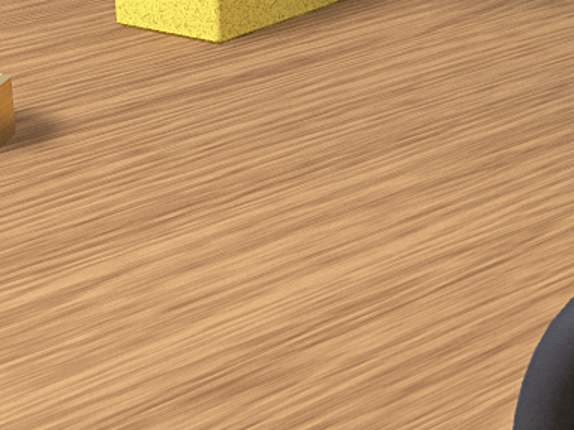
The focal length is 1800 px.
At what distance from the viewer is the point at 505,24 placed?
2.371ft

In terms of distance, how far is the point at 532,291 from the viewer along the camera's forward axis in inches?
18.70

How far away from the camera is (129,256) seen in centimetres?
50.7

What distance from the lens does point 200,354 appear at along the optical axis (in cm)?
44.6
